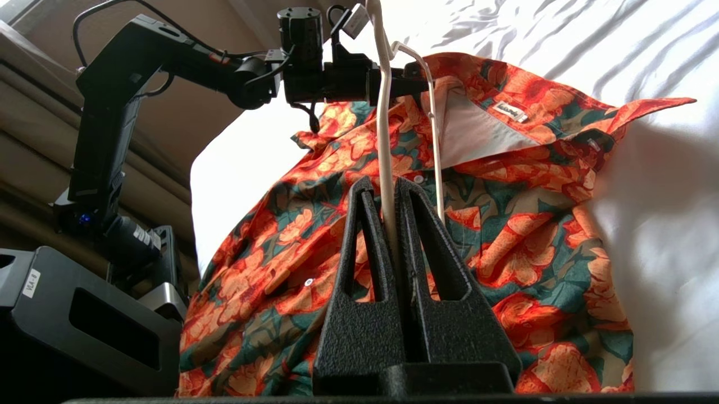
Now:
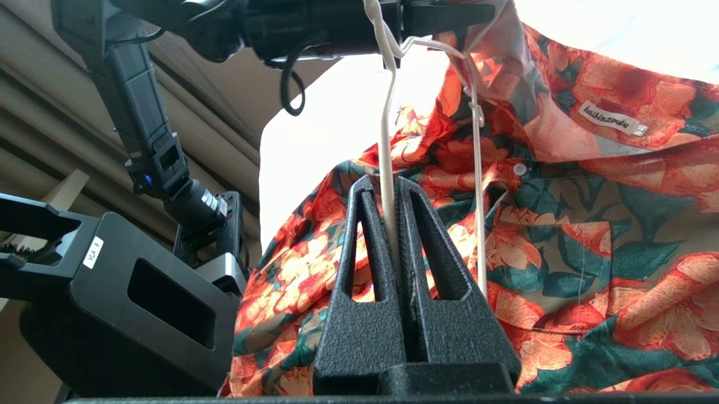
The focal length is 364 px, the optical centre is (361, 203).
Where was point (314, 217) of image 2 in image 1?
[251, 236]
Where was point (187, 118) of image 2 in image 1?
hidden
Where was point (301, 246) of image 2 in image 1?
[239, 263]
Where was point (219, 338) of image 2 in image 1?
[164, 358]
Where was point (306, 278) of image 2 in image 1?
[246, 289]
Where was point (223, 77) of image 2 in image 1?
[145, 117]
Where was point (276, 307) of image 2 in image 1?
[220, 320]
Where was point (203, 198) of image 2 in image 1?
[135, 234]
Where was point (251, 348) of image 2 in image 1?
[198, 361]
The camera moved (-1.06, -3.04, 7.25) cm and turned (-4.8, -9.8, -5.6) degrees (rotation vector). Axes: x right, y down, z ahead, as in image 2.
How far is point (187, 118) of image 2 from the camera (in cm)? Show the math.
Match in image 1: hidden, so can't triangulate
Depth ≈ 138.7 cm
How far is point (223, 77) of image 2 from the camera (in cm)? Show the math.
Match in image 1: (145, 117)
Lens distortion: small
With the camera's turn undone = (145, 117) rotated by (4.8, 9.8, 5.6) degrees = (228, 75)
Shift in x = 228 - 223 = 5 px, too small to triangulate
Depth ≈ 141.0 cm
